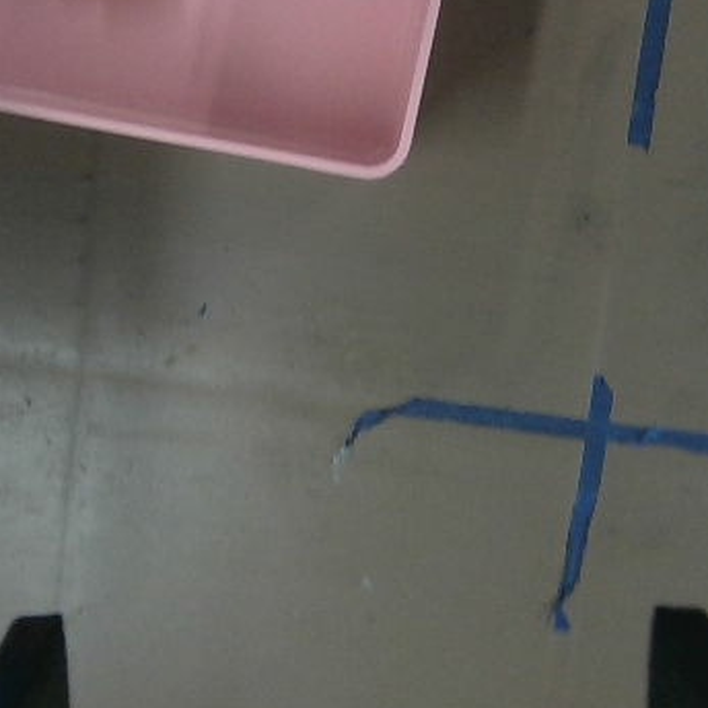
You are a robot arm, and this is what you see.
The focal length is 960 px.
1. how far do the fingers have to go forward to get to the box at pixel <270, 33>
304 millimetres
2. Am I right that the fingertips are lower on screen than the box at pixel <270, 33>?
Yes
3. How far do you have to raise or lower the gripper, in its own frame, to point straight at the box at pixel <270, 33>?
143 millimetres up
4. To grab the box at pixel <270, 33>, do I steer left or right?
Left
